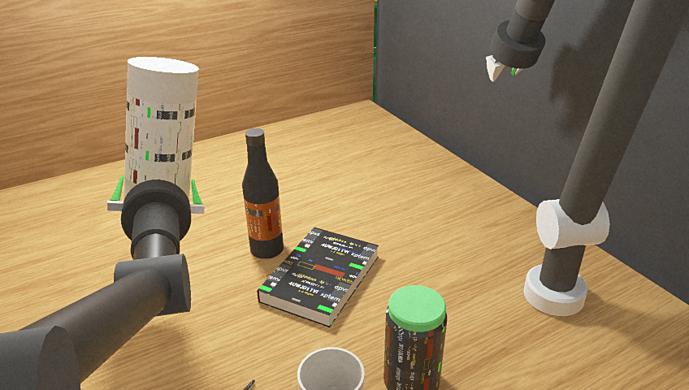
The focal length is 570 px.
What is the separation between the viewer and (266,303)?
35.80 inches

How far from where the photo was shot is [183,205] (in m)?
0.679

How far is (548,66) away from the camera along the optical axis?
3.448ft

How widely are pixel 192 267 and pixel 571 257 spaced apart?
613 mm

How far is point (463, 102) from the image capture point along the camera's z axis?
1.290 metres

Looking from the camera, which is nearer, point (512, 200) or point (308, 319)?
point (308, 319)

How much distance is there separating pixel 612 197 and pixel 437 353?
1.644 feet

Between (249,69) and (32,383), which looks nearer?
(32,383)

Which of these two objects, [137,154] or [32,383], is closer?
[32,383]

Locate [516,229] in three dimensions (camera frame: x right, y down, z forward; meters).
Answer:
(0.320, 0.064, 1.070)

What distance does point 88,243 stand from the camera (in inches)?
41.33

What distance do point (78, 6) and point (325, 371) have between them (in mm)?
861

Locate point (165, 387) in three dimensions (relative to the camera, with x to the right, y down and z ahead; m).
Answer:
(-0.242, 0.261, 0.776)

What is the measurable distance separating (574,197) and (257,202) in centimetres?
48.4

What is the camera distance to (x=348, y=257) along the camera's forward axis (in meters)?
0.966

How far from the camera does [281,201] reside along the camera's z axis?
1158 millimetres

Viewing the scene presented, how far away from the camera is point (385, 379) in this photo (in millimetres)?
761
